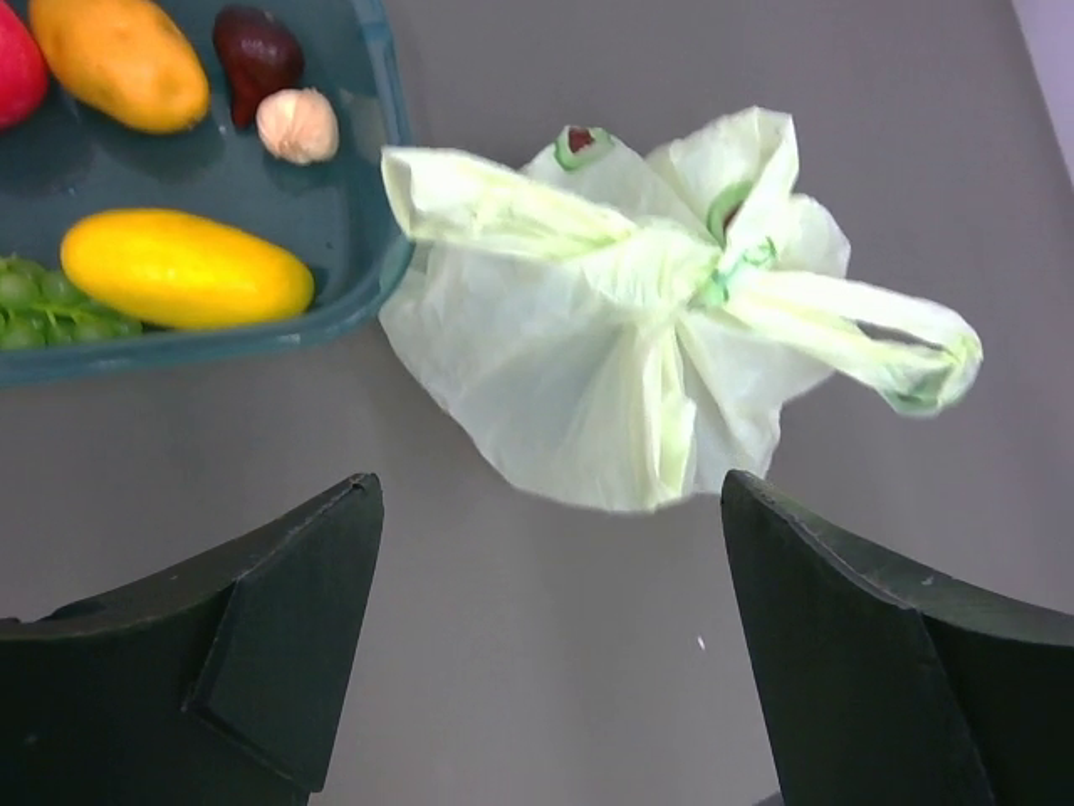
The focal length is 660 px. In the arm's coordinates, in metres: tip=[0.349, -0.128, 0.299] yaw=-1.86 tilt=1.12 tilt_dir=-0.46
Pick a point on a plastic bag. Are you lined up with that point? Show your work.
Plastic bag: at (616, 314)
Spot straight below the gripper: (408, 528)
Offset right in the picture: about 0.064 m
Offset up in the picture: about 0.085 m
Picture right, in the arm's axes = (cos(yaw), sin(yaw)) = (cos(-1.86), sin(-1.86)) = (-0.285, -0.958)
Picture up, in the arm's axes = (-sin(yaw), cos(yaw)) = (0.958, -0.285)
Move = offset right * picture right + offset up * picture up = 0.064 * (-0.285, -0.958) + 0.085 * (0.958, -0.285) = (0.063, -0.086) m
Goal = tip + move = (0.349, -0.128) + (0.063, -0.086) = (0.412, -0.214) m
Length of the move = sqrt(0.063^2 + (-0.086)^2) = 0.107 m
Lined up (within 0.02 m)? 0.107 >= 0.02, so no
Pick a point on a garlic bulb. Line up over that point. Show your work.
Garlic bulb: at (296, 118)
Spot straight below the gripper: (408, 528)
Offset right in the picture: about -0.083 m
Offset up in the picture: about 0.235 m
Picture right, in the arm's axes = (cos(yaw), sin(yaw)) = (cos(-1.86), sin(-1.86)) = (-0.285, -0.958)
Picture up, in the arm's axes = (-sin(yaw), cos(yaw)) = (0.958, -0.285)
Move = offset right * picture right + offset up * picture up = -0.083 * (-0.285, -0.958) + 0.235 * (0.958, -0.285) = (0.249, 0.013) m
Goal = tip + move = (0.349, -0.128) + (0.249, 0.013) = (0.598, -0.115) m
Length of the move = sqrt(0.249^2 + 0.013^2) = 0.249 m
Lined up before moving (within 0.02 m)? 0.249 >= 0.02, so no
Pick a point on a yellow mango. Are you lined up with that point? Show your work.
Yellow mango: at (165, 267)
Spot straight below the gripper: (408, 528)
Offset right in the picture: about -0.136 m
Offset up in the picture: about 0.127 m
Picture right, in the arm's axes = (cos(yaw), sin(yaw)) = (cos(-1.86), sin(-1.86)) = (-0.285, -0.958)
Picture up, in the arm's axes = (-sin(yaw), cos(yaw)) = (0.958, -0.285)
Move = offset right * picture right + offset up * picture up = -0.136 * (-0.285, -0.958) + 0.127 * (0.958, -0.285) = (0.160, 0.094) m
Goal = tip + move = (0.349, -0.128) + (0.160, 0.094) = (0.509, -0.034) m
Length of the move = sqrt(0.160^2 + 0.094^2) = 0.186 m
Lined up (within 0.02 m)? 0.186 >= 0.02, so no
